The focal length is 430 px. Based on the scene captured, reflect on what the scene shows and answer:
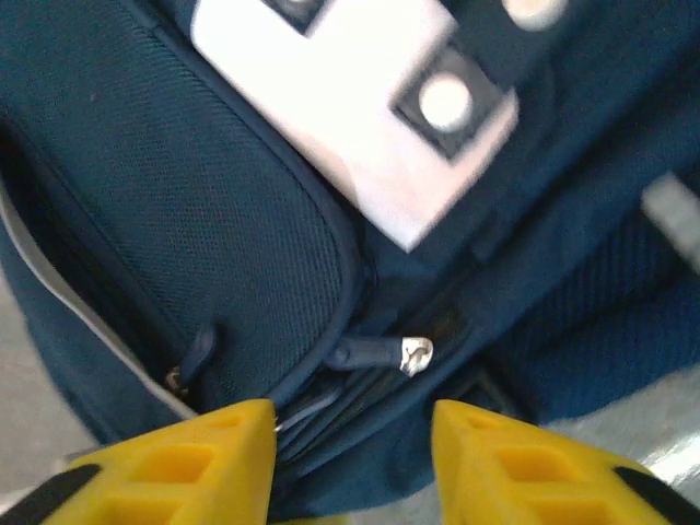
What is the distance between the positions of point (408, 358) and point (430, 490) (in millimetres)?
134

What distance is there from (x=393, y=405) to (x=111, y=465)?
0.109 metres

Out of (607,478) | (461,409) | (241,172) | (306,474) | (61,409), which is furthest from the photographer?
(61,409)

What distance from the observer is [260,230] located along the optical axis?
15.7 cm

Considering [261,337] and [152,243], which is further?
[152,243]

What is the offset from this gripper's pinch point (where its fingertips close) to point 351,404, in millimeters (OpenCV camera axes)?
(-1, 20, 69)

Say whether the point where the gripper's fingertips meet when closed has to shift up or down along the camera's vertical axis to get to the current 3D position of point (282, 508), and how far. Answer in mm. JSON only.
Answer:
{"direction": "down", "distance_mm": 80}

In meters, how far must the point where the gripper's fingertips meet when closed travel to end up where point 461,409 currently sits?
0.023

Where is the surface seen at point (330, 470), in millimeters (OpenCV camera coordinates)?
(-10, 89, 180)

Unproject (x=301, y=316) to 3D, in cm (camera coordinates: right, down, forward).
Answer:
(-1.9, 2.1, 15.2)

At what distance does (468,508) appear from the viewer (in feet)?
0.225

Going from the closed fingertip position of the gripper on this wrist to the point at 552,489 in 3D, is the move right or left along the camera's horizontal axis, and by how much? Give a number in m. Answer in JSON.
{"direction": "right", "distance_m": 0.027}

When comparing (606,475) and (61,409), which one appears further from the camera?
(61,409)

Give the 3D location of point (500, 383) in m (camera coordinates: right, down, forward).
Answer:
(0.052, 0.045, 0.152)

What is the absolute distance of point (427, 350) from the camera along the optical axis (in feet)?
0.484

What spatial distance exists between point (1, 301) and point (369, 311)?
628 millimetres

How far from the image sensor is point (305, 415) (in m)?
0.161

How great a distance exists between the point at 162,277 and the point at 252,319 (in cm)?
5.3

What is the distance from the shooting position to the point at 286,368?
15.7 cm

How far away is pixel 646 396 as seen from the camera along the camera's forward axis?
0.597ft

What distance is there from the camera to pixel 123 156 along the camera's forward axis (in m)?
0.186

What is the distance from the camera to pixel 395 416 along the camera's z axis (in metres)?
0.160

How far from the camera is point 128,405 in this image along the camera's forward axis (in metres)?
0.203

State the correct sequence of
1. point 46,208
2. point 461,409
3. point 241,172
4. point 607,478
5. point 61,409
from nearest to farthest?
1. point 607,478
2. point 461,409
3. point 241,172
4. point 46,208
5. point 61,409

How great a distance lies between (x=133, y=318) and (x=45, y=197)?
0.266 feet

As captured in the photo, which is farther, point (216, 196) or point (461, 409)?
point (216, 196)

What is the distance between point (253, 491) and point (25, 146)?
23.0cm
